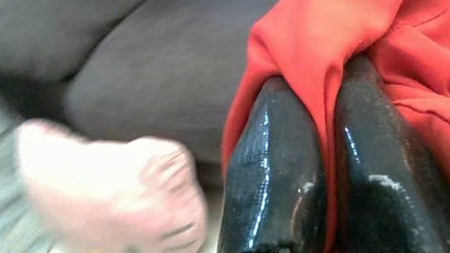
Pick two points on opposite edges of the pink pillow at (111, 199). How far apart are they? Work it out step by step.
True span ~ 40.2 cm
Endpoints: (27, 186), (206, 214)
Span in pixels = sqrt((206 - 27)**2 + (214 - 186)**2) = 181 px
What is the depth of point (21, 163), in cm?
78.5
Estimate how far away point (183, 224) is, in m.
0.731
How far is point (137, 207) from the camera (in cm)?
69.9
